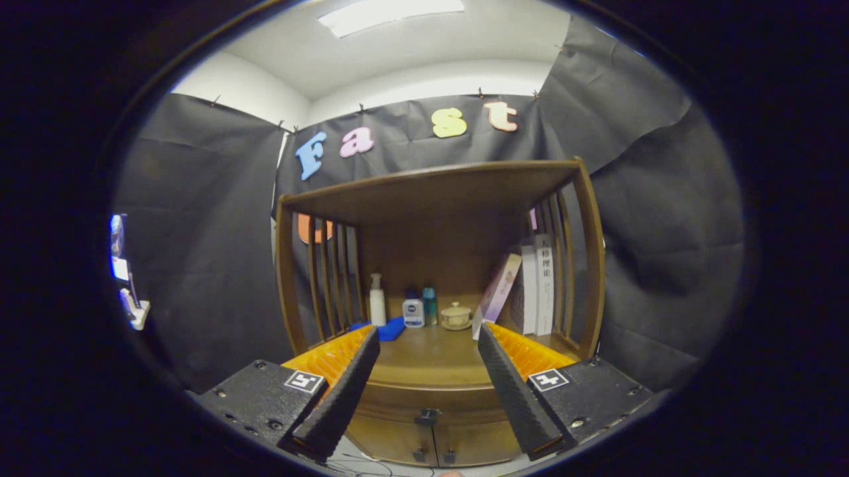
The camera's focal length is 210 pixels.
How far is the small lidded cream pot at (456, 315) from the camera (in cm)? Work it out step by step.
True size ≈ 8.6 cm
Opposite edges: (438, 316), (471, 316)
Size in pixels = 471 − 438 = 33 px
Depth = focal length × true size ÷ size in pixels = 210 × 8.6 ÷ 33 = 54.7 cm
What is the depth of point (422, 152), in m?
1.048
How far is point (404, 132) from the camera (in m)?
1.086
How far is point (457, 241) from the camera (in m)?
0.604
